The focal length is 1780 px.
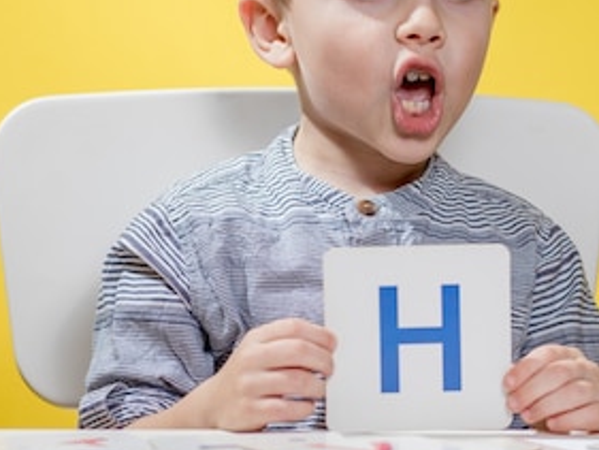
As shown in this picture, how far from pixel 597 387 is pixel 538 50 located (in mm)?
1468

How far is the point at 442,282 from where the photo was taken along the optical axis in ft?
4.12

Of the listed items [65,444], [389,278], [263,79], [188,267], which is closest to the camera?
[65,444]

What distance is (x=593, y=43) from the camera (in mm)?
2718

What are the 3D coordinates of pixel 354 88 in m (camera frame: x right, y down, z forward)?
(0.05, -0.13, 1.67)

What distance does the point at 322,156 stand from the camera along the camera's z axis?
1728 mm

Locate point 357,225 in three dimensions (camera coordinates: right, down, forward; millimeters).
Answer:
(53, 0, 1650)

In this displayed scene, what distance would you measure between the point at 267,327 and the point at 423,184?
0.41 meters

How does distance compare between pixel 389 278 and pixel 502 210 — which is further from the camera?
pixel 502 210

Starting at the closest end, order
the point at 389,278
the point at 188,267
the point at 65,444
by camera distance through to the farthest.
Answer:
1. the point at 65,444
2. the point at 389,278
3. the point at 188,267

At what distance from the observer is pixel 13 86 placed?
8.81ft

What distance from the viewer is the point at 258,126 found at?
67.6 inches

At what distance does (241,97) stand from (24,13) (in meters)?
1.06

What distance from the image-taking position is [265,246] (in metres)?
1.63

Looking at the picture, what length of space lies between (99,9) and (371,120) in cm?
111

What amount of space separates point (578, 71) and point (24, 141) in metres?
1.28

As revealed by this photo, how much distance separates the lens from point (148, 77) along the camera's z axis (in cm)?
269

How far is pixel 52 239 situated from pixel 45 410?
107 cm

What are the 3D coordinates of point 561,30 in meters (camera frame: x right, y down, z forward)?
(0.40, -0.30, 2.72)

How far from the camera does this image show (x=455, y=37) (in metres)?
1.63

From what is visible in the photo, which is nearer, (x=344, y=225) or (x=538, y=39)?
(x=344, y=225)

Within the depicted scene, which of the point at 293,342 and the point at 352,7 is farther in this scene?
the point at 352,7

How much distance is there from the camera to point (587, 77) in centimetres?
272
